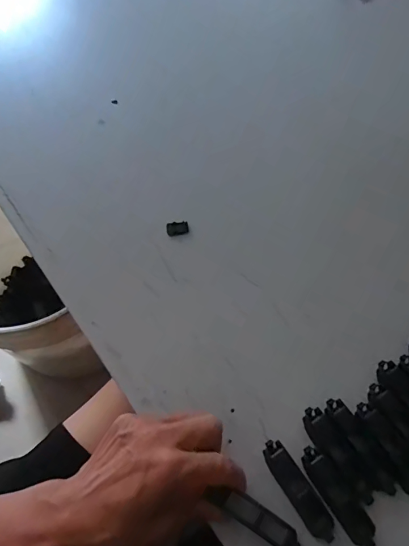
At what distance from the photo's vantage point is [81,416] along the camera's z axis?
0.424 metres

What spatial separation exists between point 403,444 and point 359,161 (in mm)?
308

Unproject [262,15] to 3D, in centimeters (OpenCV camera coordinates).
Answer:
(7.7, -34.0, 56.6)

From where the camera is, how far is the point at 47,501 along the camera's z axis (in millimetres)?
263

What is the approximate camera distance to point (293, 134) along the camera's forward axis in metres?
0.478

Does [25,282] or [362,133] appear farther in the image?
[25,282]

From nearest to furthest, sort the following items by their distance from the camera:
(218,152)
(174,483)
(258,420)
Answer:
(174,483)
(258,420)
(218,152)

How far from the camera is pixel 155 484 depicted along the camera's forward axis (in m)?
0.244

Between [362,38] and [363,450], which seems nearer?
[363,450]

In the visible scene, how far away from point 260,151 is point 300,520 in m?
0.358

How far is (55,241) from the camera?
39.7 cm

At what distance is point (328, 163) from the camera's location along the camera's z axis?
47.6 centimetres

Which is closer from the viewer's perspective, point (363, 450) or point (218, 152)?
point (363, 450)

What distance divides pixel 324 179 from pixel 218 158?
0.122m

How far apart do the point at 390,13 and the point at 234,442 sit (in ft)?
1.826

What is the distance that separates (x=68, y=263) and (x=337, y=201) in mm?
296

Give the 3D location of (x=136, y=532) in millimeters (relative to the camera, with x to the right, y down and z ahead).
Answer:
(-42, 161, 252)

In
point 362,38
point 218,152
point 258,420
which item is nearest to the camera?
point 258,420

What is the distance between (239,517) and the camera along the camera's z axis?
293 mm

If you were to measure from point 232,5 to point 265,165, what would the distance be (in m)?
0.258

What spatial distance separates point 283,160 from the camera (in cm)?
47.1

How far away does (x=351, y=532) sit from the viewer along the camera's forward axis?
29.0 cm

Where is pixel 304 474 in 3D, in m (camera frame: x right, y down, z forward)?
(0.073, 0.147, 0.299)
